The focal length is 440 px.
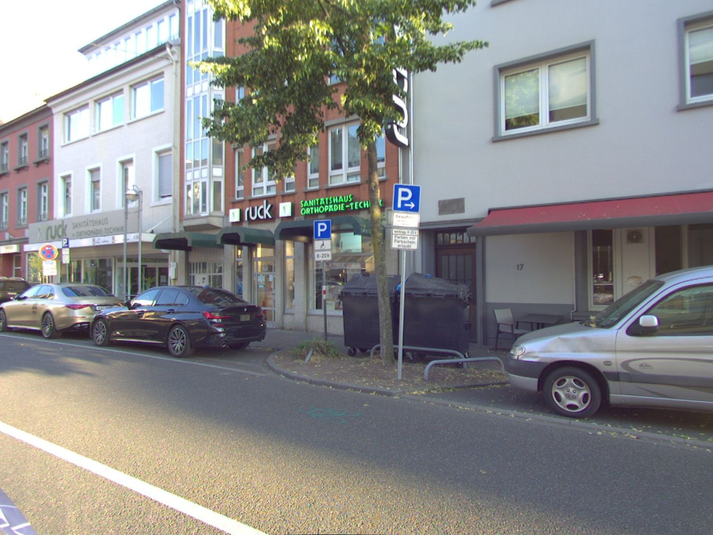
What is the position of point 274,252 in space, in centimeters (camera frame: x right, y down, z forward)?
(-303, -53, 1613)

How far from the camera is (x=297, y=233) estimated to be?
12.2 m

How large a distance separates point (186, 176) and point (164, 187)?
223cm

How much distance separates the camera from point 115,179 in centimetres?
1818

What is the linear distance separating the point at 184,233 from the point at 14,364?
27.5 ft

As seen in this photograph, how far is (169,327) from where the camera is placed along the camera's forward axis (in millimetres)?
8880

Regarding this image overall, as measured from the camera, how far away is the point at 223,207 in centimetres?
1457

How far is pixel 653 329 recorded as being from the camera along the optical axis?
4.73 m

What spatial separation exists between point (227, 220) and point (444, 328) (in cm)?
985

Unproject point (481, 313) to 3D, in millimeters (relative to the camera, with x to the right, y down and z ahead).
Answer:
(2852, 1030, 10361)

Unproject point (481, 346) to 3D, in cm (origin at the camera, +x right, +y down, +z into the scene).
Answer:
(278, 173, 1011)

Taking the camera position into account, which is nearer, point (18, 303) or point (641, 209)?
point (641, 209)

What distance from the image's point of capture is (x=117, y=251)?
17.0 meters

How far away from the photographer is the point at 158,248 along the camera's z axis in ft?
47.7

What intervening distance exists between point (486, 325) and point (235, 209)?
843 centimetres

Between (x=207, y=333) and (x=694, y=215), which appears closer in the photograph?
(x=694, y=215)

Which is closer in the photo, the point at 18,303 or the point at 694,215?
the point at 694,215

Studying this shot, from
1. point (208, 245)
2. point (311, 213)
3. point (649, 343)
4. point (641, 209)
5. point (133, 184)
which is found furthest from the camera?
point (133, 184)

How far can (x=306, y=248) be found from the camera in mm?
12875

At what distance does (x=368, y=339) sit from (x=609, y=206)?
511cm

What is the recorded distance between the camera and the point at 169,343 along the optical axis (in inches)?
343

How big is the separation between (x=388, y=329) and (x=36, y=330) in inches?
412

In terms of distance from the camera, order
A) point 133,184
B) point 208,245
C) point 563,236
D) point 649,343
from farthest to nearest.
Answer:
point 133,184
point 208,245
point 563,236
point 649,343
